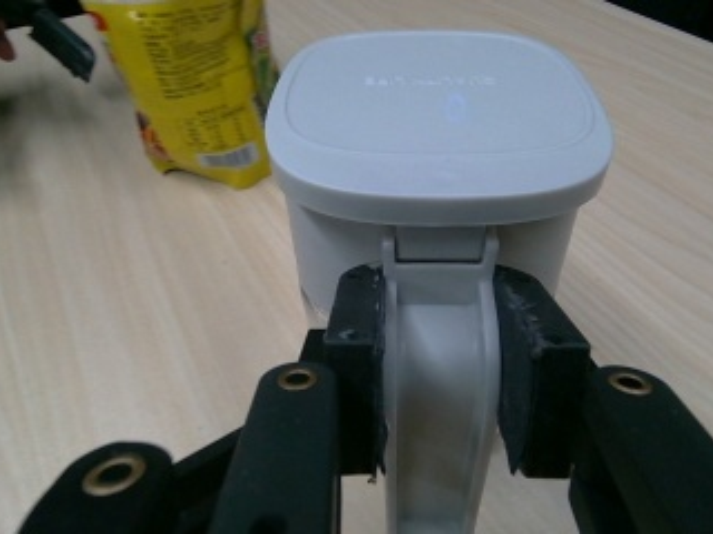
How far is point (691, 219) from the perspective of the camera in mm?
244

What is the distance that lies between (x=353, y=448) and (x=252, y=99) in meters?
0.216

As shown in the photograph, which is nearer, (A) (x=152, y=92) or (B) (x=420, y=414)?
(B) (x=420, y=414)

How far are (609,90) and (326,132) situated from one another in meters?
0.323

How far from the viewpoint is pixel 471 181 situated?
8.2 cm

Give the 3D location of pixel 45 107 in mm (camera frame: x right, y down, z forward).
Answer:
(-218, -112, 352)

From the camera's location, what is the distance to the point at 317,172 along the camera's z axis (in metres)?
0.086

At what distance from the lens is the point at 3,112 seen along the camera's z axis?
1.153 ft

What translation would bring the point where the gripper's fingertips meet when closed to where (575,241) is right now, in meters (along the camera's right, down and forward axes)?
(0.095, -0.022, 0.126)

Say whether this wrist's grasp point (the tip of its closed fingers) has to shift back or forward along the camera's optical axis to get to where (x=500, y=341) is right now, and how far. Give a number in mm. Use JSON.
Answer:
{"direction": "back", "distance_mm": 25}

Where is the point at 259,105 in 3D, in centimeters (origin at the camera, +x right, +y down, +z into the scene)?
(-5.1, -8.5, 25.8)

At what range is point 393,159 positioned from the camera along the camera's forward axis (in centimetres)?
8.6

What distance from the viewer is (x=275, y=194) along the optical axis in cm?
27.4

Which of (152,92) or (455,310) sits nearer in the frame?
(455,310)

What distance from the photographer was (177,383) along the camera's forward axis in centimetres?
19.8

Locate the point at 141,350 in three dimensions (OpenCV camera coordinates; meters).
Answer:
(-0.090, 0.035, 0.209)

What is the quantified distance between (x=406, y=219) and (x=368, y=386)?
0.096 ft

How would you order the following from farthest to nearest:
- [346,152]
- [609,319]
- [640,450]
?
[609,319]
[346,152]
[640,450]

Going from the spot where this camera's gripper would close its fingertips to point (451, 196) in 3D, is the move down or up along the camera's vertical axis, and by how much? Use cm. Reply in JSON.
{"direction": "up", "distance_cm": 2.0}

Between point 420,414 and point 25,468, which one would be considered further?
point 25,468

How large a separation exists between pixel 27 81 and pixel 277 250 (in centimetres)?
28.4

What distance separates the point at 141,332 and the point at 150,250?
0.051 metres

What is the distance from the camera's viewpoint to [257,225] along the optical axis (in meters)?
0.257

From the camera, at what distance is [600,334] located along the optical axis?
20.1 centimetres

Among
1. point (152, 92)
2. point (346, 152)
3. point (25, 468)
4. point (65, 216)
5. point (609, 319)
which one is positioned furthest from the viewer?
point (65, 216)

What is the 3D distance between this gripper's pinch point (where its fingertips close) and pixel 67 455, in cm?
15.2

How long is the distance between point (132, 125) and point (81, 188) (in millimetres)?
64
